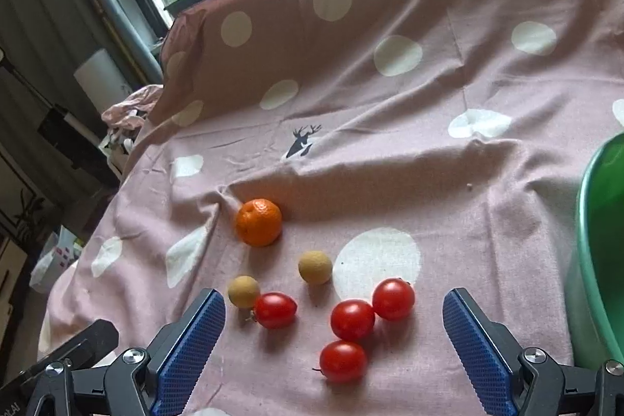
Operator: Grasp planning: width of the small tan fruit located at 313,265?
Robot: Somewhere near 2.6 cm.
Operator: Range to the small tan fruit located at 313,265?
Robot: Close to 22.9 cm.
